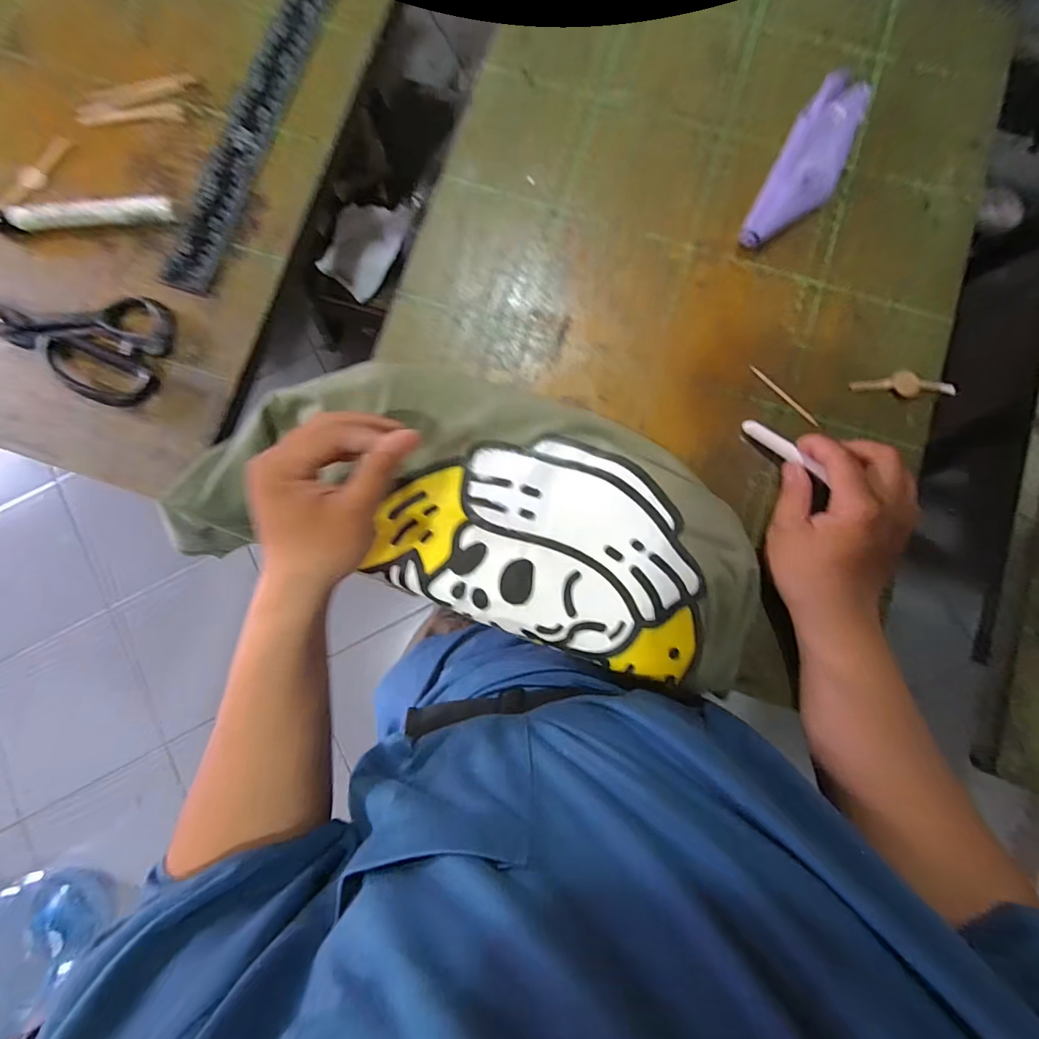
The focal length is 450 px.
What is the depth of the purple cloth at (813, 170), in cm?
34.1
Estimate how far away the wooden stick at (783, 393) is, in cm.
32.8
